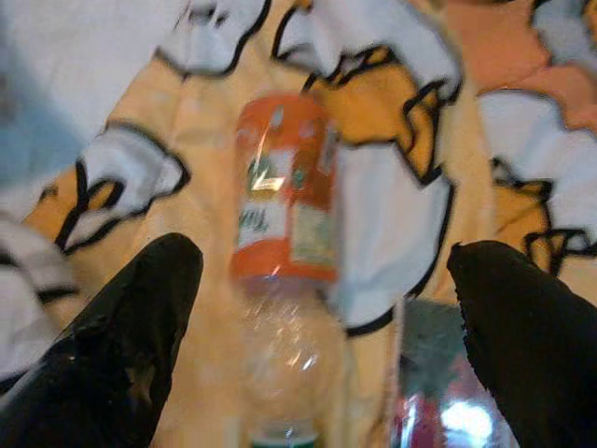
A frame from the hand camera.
farther one between the point at (x=338, y=315) and the point at (x=425, y=62) - the point at (x=425, y=62)
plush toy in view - no
camera-to-point at (x=113, y=285) distance - 7.1 cm
bottle pixel - (x=284, y=243)
